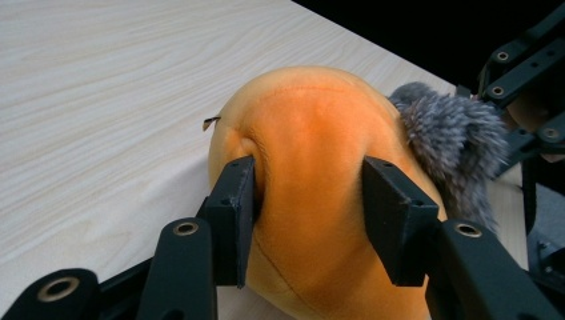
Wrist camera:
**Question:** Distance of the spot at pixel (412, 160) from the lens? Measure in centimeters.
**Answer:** 10.6 cm

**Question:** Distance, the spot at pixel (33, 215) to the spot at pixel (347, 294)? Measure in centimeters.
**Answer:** 17.2 cm

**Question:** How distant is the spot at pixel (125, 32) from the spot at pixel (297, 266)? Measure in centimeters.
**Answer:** 31.8 cm

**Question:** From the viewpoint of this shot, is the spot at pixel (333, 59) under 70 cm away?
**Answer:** yep

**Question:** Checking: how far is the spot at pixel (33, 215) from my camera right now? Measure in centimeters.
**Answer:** 15.8 cm

